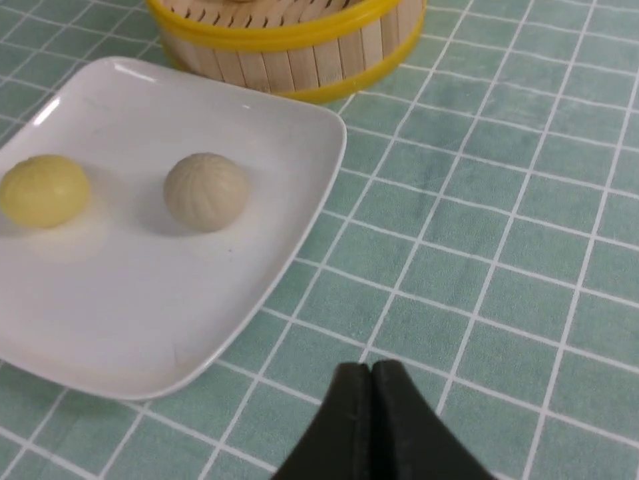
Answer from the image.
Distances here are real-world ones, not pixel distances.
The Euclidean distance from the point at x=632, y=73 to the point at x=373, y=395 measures 437 millimeters.
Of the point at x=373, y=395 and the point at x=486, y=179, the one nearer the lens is the point at x=373, y=395.
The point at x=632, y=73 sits 444 millimeters from the camera.
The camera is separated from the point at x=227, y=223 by 388 millimeters.
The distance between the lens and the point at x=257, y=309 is 341 millimeters.
